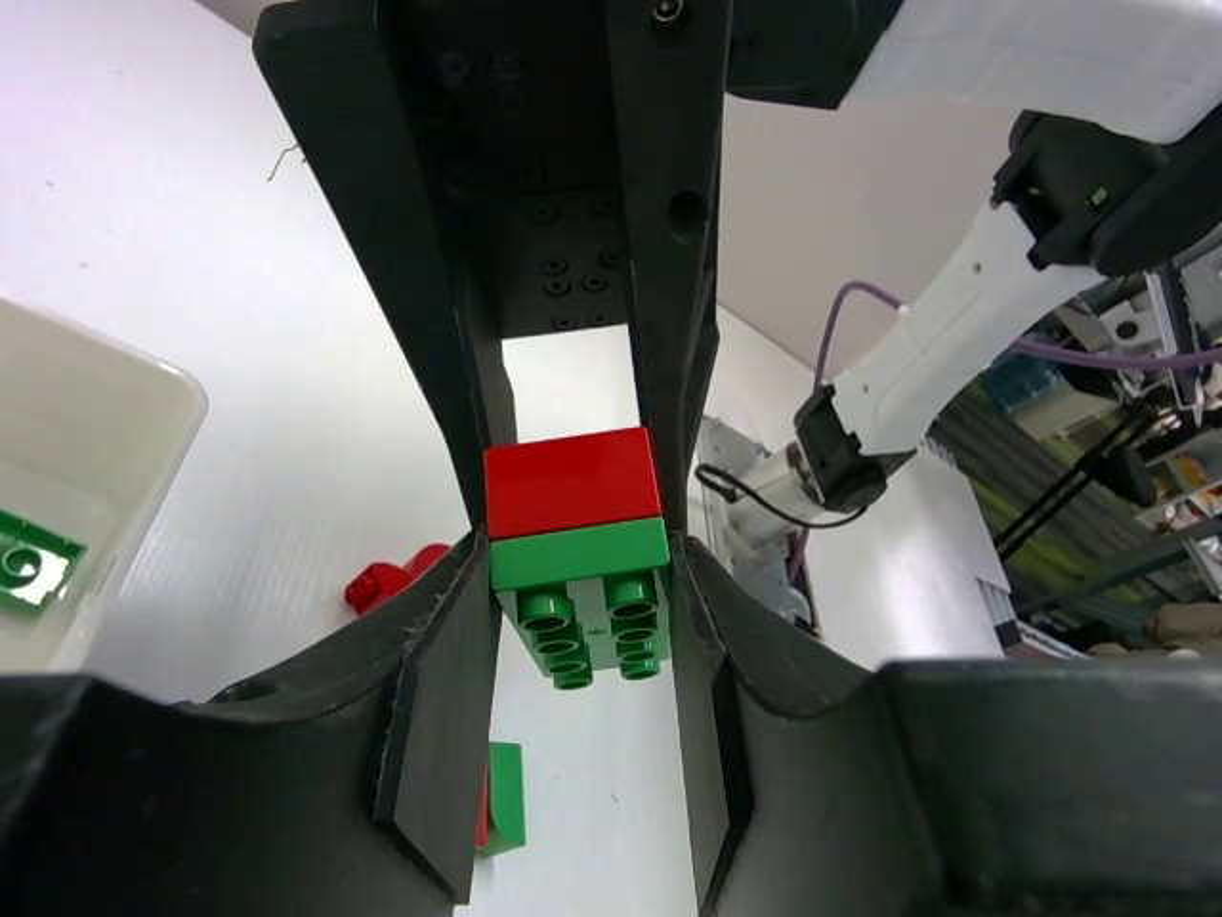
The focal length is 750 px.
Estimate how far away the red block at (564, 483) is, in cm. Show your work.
Real span ≈ 3.1 cm
Edge pixels: (487, 495), (654, 471)
Apparent span = √((654 - 487)² + (495 - 471)²) = 169 px
Distance from the camera = focal length · real span / apparent span = 750 · 3.1 / 169 = 13.8 cm
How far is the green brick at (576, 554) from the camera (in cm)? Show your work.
Real span ≈ 3.1 cm
Edge pixels: (492, 567), (667, 541)
Apparent span = √((667 - 492)² + (567 - 541)²) = 177 px
Distance from the camera = focal length · real span / apparent span = 750 · 3.1 / 177 = 13.1 cm
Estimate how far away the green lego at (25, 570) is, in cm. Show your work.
Real span ≈ 3.2 cm
Edge pixels: (10, 606), (44, 529)
Apparent span = √((44 - 10)² + (606 - 529)²) = 84 px
Distance from the camera = focal length · real span / apparent span = 750 · 3.2 / 84 = 28.6 cm
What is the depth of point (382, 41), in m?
0.12
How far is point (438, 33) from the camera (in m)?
0.14
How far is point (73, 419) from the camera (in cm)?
30.5
